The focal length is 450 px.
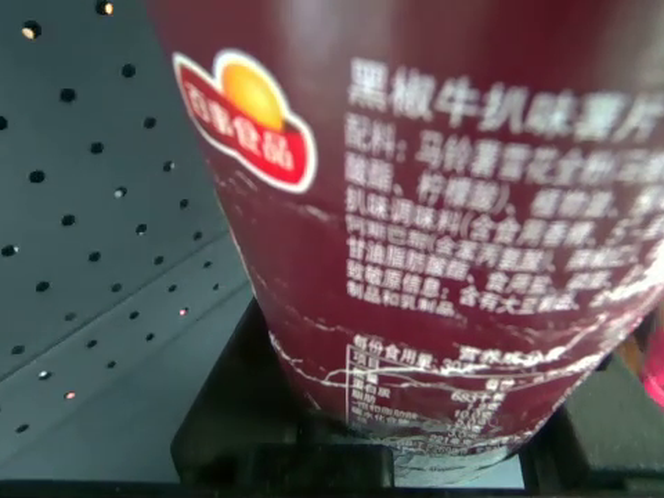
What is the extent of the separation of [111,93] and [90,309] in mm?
109

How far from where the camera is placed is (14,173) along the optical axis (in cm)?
17.6

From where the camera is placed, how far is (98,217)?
21.0 cm

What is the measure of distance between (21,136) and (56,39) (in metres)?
0.037

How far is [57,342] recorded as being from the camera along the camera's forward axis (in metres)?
0.229

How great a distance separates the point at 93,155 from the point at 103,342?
0.353 feet

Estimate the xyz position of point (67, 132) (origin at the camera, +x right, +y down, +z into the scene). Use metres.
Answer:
(-0.101, -0.045, 0.181)

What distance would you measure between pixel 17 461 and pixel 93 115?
188mm

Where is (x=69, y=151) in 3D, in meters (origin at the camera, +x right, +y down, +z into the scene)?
(-0.103, -0.038, 0.185)

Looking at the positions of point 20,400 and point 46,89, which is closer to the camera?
point 46,89

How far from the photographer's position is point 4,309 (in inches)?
7.92

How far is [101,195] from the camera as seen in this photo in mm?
205

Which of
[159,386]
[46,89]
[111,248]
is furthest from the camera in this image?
[159,386]

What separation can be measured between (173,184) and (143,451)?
5.88 inches

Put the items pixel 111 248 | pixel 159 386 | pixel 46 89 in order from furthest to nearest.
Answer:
pixel 159 386 → pixel 111 248 → pixel 46 89

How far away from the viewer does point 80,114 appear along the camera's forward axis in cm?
18.1

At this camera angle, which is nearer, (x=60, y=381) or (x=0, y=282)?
(x=0, y=282)

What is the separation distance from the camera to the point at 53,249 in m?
0.202

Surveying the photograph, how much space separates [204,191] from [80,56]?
87 mm

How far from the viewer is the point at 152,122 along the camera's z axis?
20.5 cm

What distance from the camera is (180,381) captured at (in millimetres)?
275

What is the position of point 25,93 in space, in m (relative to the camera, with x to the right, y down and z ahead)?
(-0.106, -0.054, 0.164)
